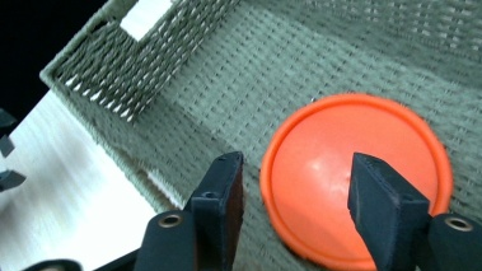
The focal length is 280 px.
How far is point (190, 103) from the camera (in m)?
0.338
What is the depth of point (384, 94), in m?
0.260
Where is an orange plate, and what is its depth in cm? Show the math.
Location: (349, 124)
Endpoints: (281, 238), (420, 118)
Span in pixels = √((420 − 281)² + (238 − 118)²) = 184 px
True span ≈ 14.6 cm
Depth = focal length × true span ÷ span in pixels = 280 × 14.6 ÷ 184 = 22.2 cm
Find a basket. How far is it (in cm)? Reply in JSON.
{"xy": [181, 97], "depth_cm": 34.8}
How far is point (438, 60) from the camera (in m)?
0.254
